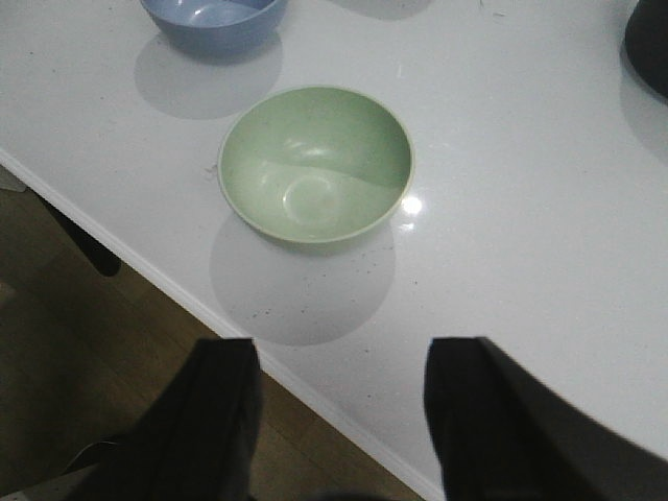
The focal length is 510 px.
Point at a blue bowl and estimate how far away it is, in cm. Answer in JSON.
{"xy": [214, 28], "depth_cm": 41.7}
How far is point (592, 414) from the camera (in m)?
0.321
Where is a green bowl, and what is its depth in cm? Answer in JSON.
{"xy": [316, 162], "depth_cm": 40.2}
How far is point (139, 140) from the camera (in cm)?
43.5
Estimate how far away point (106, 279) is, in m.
1.192
